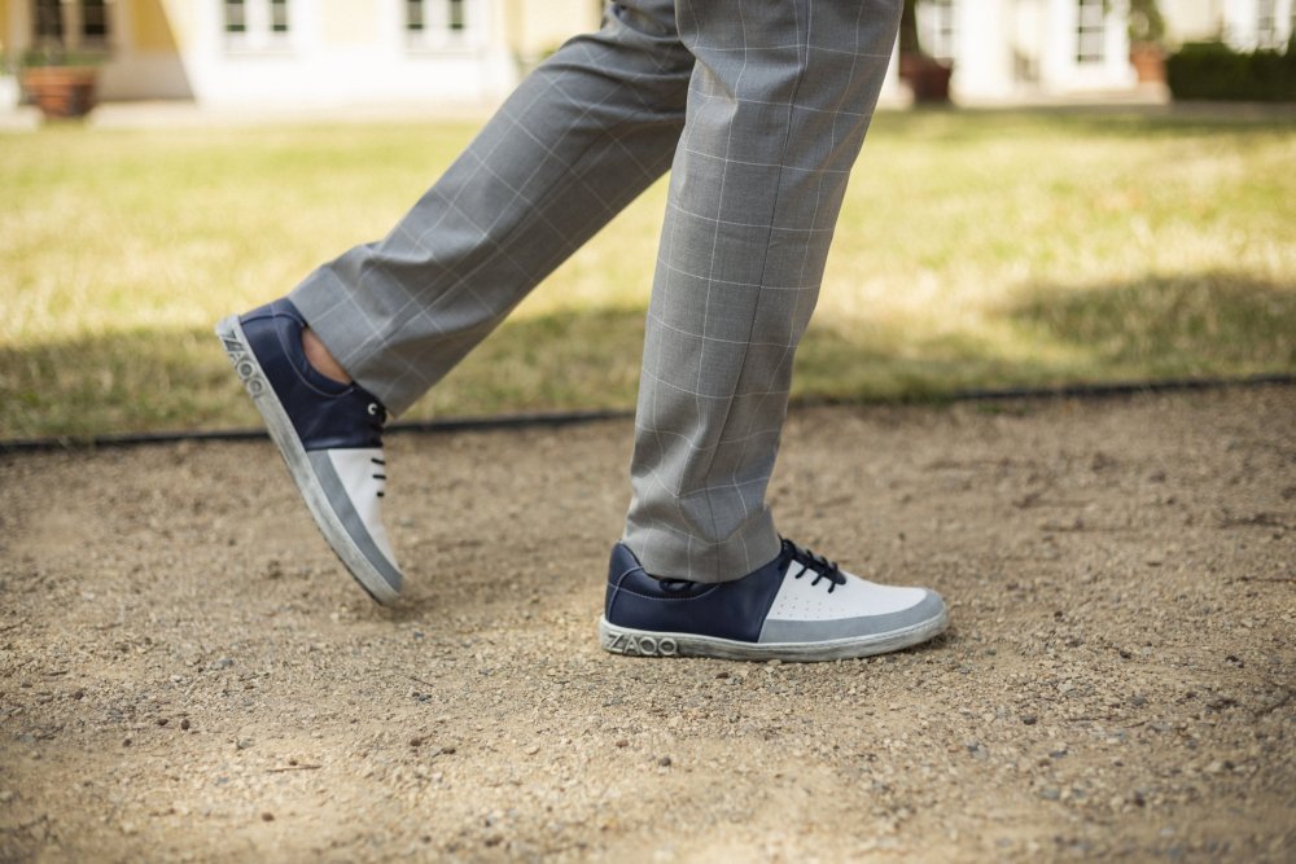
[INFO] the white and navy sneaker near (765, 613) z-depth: 5.9 ft
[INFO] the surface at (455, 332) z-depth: 6.2 ft
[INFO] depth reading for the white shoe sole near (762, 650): 5.9 ft
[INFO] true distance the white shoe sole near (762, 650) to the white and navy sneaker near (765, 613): 0.1 ft
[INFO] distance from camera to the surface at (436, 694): 5.6 ft
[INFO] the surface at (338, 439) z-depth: 6.2 ft
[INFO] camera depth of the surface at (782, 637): 5.9 ft
